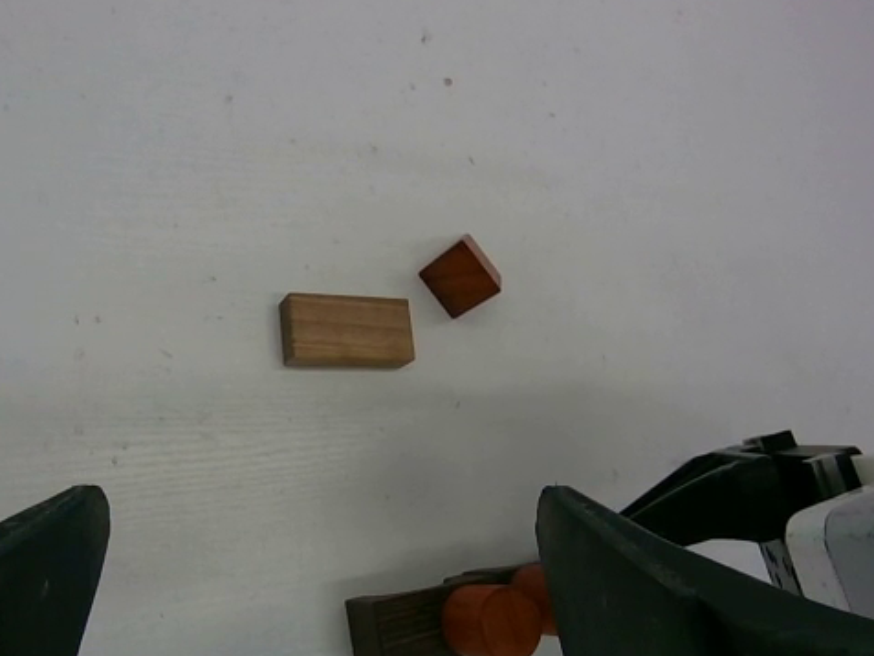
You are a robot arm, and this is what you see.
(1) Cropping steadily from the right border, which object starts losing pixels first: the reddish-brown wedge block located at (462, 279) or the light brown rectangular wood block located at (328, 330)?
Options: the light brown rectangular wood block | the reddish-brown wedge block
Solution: the reddish-brown wedge block
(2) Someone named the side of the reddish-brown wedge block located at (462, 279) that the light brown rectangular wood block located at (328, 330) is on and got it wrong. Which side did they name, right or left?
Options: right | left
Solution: right
